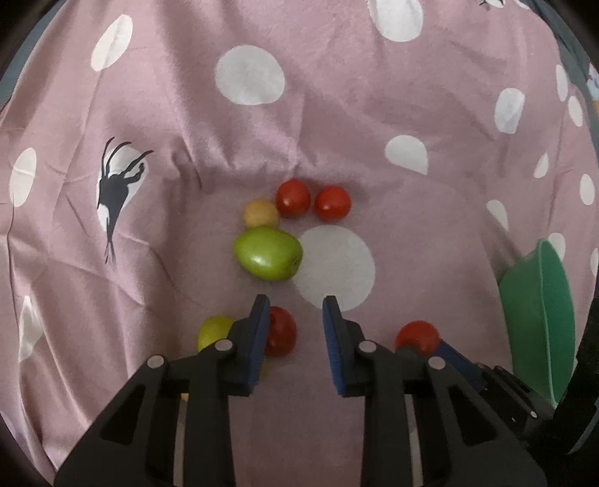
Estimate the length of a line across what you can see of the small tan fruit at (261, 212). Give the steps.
True span ~ 2.5 cm
Edges: (242, 214), (278, 212)
Span in the image = sqrt((278 - 242)**2 + (214 - 212)**2) = 36 px
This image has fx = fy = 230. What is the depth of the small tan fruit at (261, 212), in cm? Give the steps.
Distance from the camera = focal length * true span / span in the image = 230 * 2.5 / 36 = 16.0 cm
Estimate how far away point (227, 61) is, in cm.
14.4
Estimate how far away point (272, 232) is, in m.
0.141
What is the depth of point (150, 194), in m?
0.123
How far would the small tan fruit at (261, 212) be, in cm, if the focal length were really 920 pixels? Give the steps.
Distance from the camera = focal length * true span / span in the image = 920 * 2.5 / 36 = 63.9 cm
